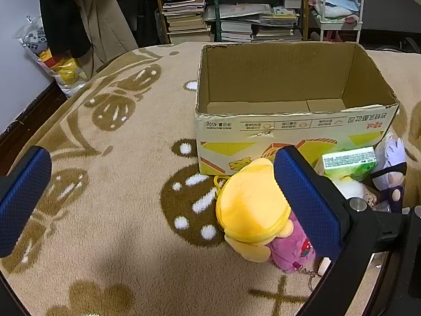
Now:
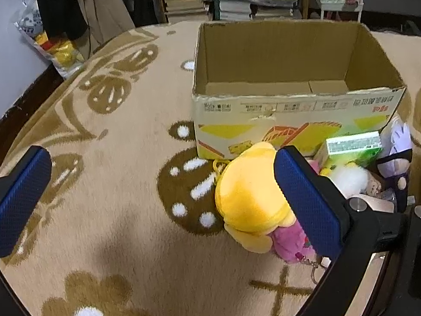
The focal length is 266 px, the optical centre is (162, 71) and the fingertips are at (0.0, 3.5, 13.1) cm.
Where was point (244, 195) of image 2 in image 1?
[244, 207]
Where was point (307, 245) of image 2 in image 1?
[305, 253]
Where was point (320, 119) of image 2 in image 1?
[316, 136]
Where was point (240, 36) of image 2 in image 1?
[241, 57]
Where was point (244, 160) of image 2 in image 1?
[243, 175]
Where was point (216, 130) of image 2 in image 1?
[217, 147]
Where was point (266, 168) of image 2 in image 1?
[264, 182]
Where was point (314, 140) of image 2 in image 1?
[311, 156]
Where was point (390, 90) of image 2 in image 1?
[383, 107]
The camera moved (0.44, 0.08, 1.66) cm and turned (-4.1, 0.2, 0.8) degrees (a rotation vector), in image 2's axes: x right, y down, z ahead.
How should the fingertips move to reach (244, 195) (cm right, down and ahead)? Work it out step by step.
In image 1: (244, 207)
Lens distortion: too large to triangulate
Depth by eye ~ 21.7 cm
Right of the camera ~ 7.5 cm
Down from the camera ~ 11.3 cm
From the fingertips = (right, down, depth) - fingertips = (7.5, 11.3, 21.7) - (0.0, 3.5, 13.1) = (7.5, 7.8, 8.6) cm
If I closed now, would that point be between the fingertips? no
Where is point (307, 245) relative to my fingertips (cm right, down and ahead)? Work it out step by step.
In image 1: (305, 253)
Lens distortion: too large to triangulate
Depth by eye ~ 17.7 cm
Right of the camera ~ 13.2 cm
Down from the camera ~ 15.8 cm
From the fingertips = (right, down, depth) - fingertips = (13.2, 15.8, 17.7) - (0.0, 3.5, 13.1) = (13.2, 12.3, 4.6) cm
If I closed now, would that point be between the fingertips? no
